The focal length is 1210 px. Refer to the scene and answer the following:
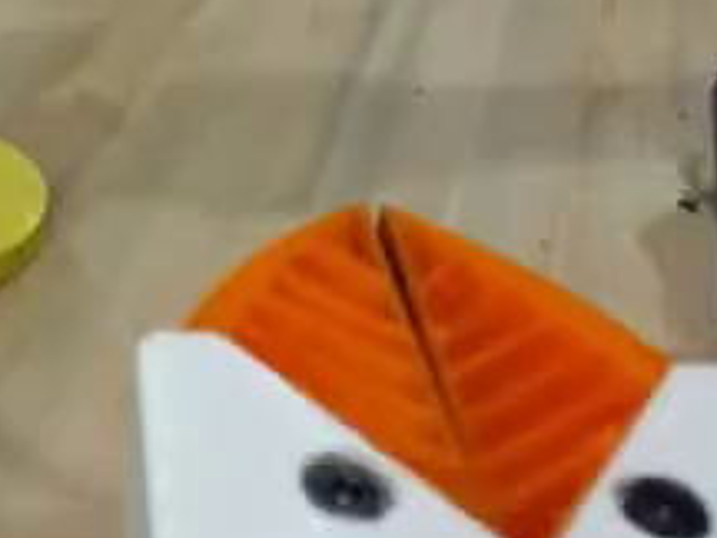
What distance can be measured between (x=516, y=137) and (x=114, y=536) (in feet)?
0.92

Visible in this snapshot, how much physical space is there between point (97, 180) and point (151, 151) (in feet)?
0.10

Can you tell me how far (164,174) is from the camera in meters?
0.49

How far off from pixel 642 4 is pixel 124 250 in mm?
350

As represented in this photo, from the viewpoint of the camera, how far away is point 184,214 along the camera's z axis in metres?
0.47

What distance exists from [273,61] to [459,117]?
0.294 feet

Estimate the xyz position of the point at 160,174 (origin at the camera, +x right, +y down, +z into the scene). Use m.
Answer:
(-0.079, -0.038, 0.487)

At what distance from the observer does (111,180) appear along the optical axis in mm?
480

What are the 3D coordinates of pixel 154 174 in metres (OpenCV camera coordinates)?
(-0.082, -0.038, 0.486)

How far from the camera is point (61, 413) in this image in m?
0.38

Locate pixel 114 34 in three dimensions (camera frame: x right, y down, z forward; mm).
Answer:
(-116, -113, 572)

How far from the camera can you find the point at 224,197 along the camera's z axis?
0.48 m

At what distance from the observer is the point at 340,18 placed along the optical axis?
0.61 meters

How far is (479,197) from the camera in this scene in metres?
0.51

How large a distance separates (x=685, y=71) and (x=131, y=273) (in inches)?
12.28

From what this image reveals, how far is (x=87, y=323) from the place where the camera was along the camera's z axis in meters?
0.41

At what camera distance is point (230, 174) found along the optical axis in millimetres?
495
